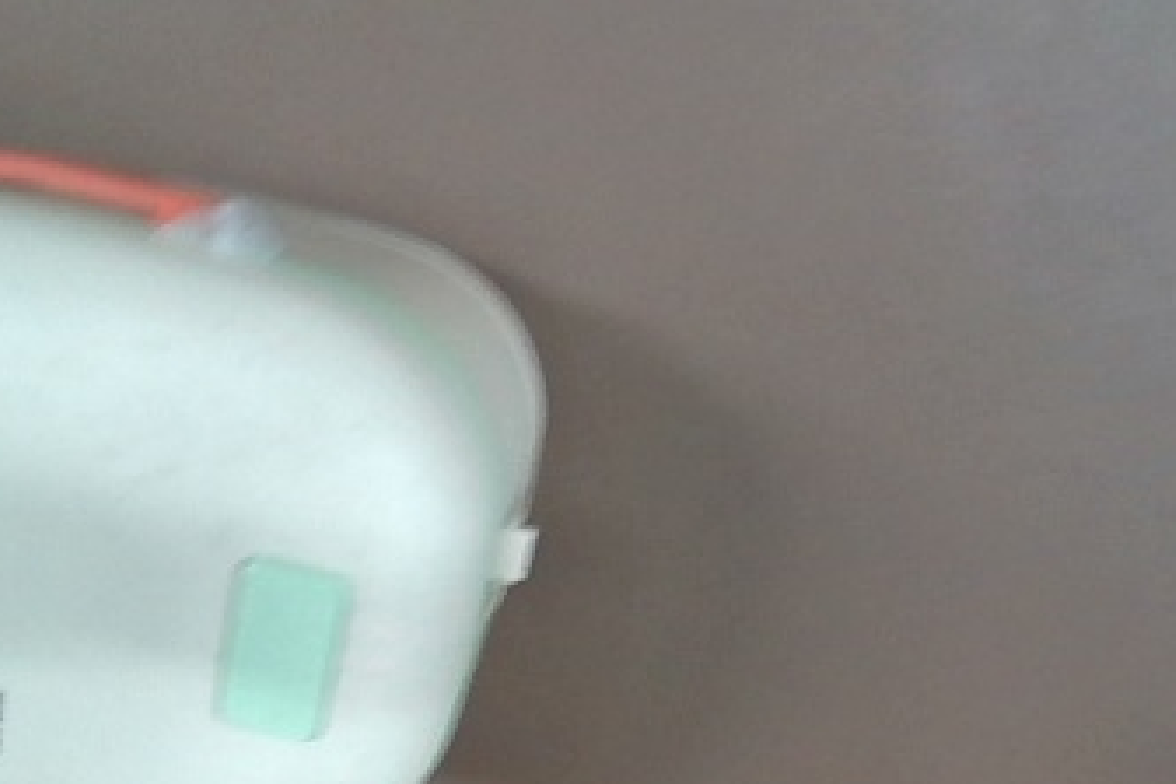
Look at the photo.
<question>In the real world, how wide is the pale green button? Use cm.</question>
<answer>I'd put it at 2.6 cm.</answer>
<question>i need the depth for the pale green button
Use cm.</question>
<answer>I'd estimate 31.9 cm.</answer>
